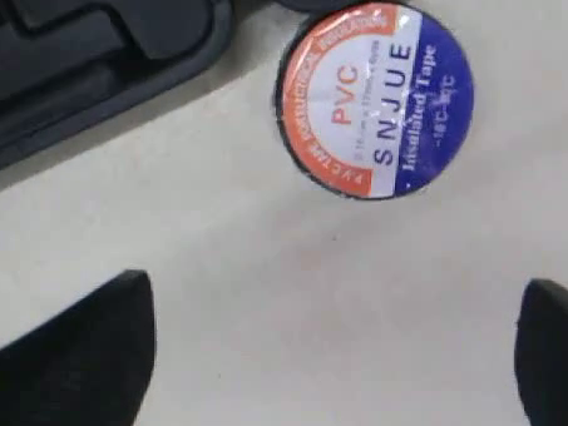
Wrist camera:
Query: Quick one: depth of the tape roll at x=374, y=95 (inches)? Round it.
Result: 6
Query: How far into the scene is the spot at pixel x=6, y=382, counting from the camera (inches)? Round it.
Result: 3
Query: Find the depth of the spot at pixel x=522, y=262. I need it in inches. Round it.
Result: 7
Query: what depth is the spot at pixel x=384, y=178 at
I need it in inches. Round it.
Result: 6
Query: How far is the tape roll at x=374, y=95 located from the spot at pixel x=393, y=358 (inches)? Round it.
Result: 3
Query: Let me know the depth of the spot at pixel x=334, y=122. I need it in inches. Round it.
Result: 6
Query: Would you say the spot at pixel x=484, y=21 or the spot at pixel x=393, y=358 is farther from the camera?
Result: spot at pixel x=393, y=358
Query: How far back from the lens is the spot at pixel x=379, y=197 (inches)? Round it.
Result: 6
